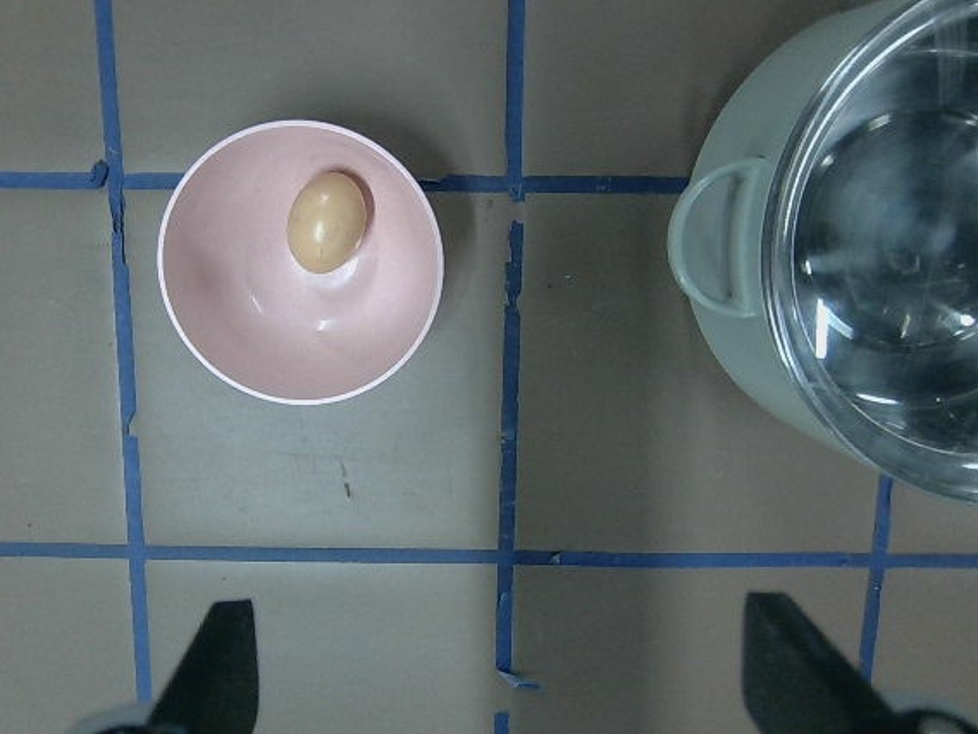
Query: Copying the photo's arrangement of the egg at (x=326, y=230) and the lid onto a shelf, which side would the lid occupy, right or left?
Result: Right
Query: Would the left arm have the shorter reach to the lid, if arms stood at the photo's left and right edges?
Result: No
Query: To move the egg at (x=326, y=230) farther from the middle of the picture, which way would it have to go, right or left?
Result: Left
